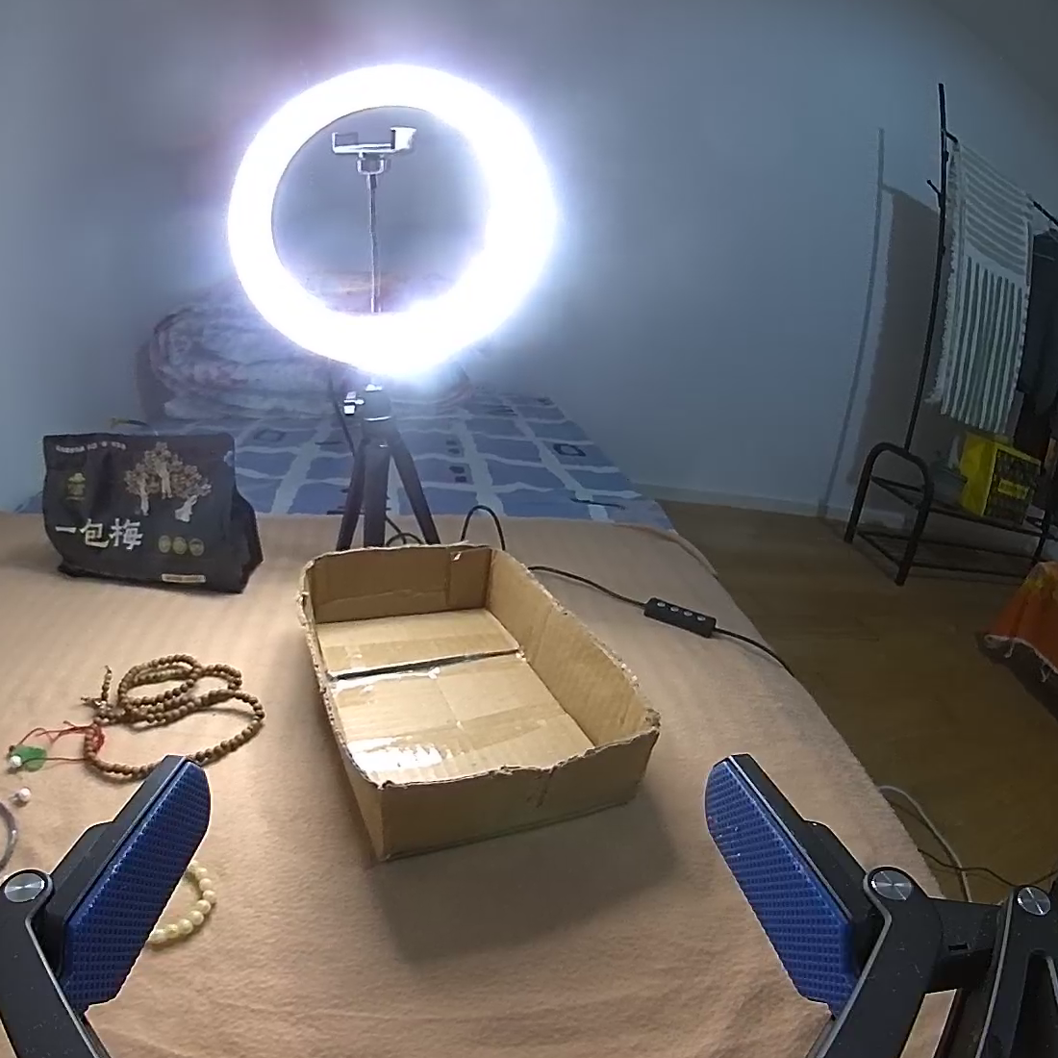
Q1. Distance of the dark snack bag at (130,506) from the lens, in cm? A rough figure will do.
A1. Estimated at 51 centimeters.

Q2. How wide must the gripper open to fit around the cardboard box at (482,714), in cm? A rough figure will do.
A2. Around 19 centimeters, I'd say.

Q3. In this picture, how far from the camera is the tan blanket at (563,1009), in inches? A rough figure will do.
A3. It's 9 inches away.

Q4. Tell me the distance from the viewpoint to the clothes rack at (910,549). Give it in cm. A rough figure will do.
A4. Maybe 141 centimeters.

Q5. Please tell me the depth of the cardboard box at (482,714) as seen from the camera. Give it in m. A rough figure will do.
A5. 0.40 meters or so.

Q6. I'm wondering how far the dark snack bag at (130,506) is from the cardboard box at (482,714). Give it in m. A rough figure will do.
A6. Somewhere around 0.39 meters.

